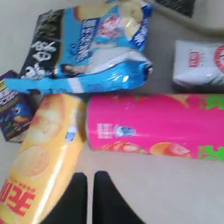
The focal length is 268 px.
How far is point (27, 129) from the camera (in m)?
0.349
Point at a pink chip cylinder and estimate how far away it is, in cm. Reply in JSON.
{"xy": [174, 128], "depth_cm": 26.1}
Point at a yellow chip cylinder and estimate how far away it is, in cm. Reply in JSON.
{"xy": [35, 179], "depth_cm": 29.1}
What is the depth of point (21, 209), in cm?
28.6
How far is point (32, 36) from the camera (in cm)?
41.0
